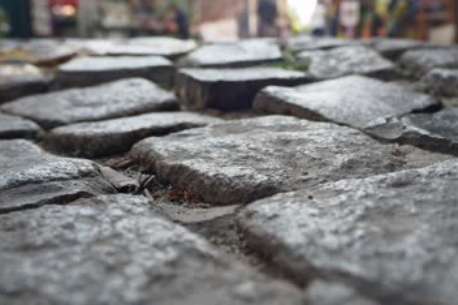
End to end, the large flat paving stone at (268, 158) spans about 0.180 m.
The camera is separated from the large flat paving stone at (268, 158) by 0.442 m.
